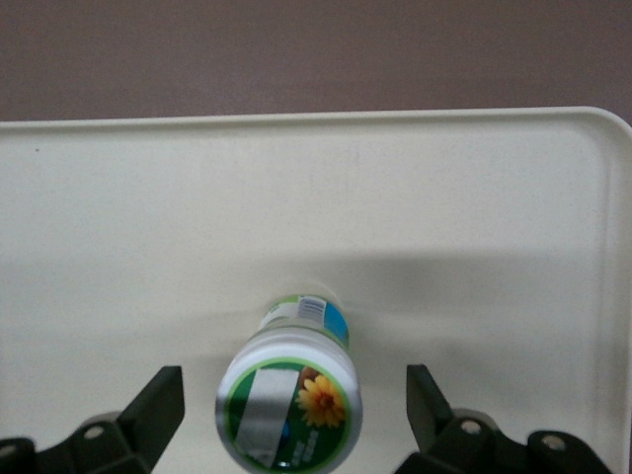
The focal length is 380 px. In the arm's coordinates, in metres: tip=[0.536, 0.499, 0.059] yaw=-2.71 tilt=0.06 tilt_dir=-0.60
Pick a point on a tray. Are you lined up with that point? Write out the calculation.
Tray: pixel (466, 236)
Spot straight below the gripper: (296, 368)
Gap right in the picture ≈ 0.090 m
Gap up in the picture ≈ 0.048 m
Picture right, in the arm's axes = (cos(yaw), sin(yaw)) = (cos(-2.71), sin(-2.71)) = (-0.908, -0.418)
Picture up, in the arm's axes = (-sin(yaw), cos(yaw)) = (0.418, -0.908)
Move = gap right * picture right + gap up * picture up = 0.090 * (-0.908, -0.418) + 0.048 * (0.418, -0.908) = (-0.062, -0.081) m
New position = tip + move = (0.536, 0.499) + (-0.062, -0.081) = (0.474, 0.418) m
Length of the move = sqrt((-0.062)^2 + (-0.081)^2) = 0.102 m
Lined up (within 0.02 m)? 0.102 >= 0.02, so no
